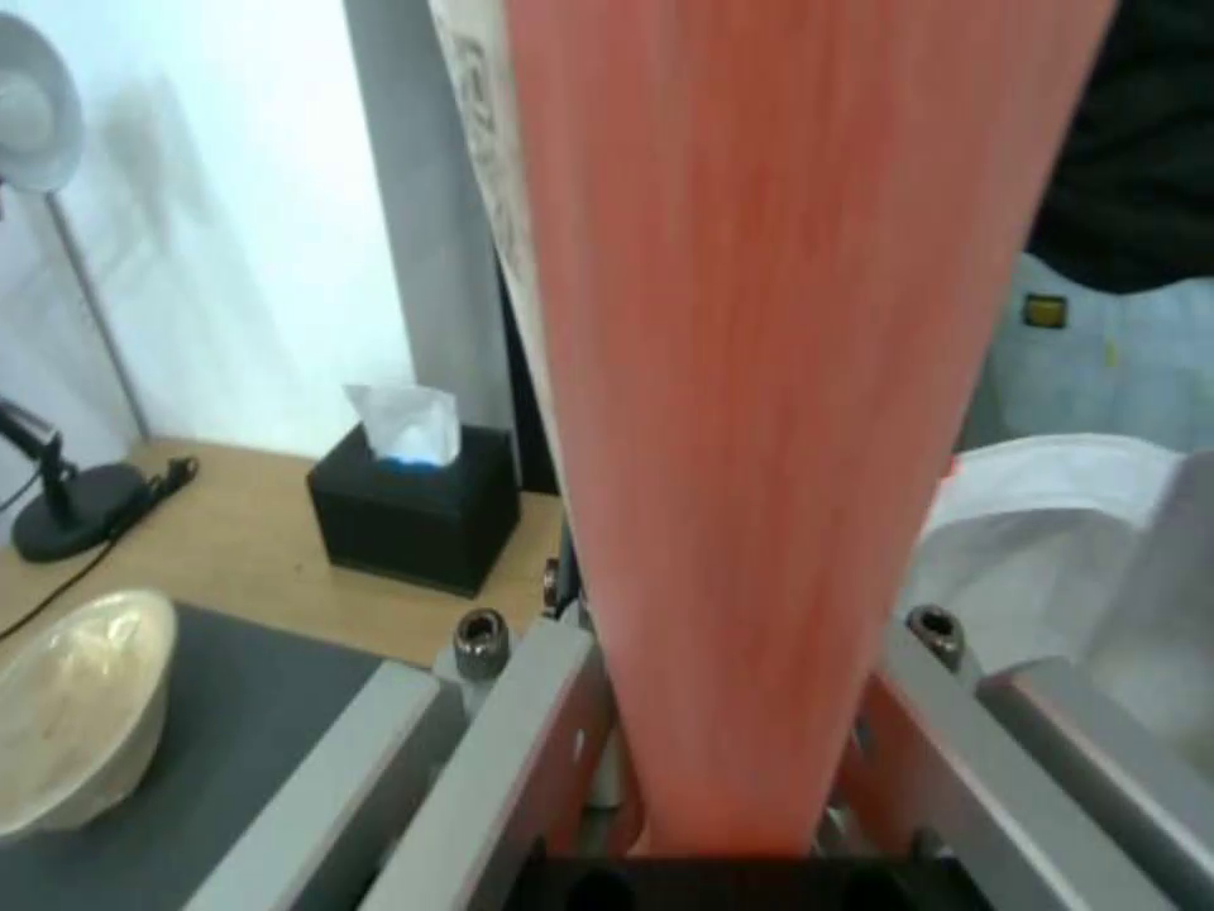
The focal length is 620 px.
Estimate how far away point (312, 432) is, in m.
0.875
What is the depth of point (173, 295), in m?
0.856
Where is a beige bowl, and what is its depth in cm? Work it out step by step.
Position in the image: (86, 687)
Opposite edges: (88, 602), (88, 819)
Size in pixels = 819 - 602 = 217 px
Actual size ~ 18.3 cm
Distance = focal length * actual size / size in pixels = 620 * 18.3 / 217 = 52.3 cm
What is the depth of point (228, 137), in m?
0.730
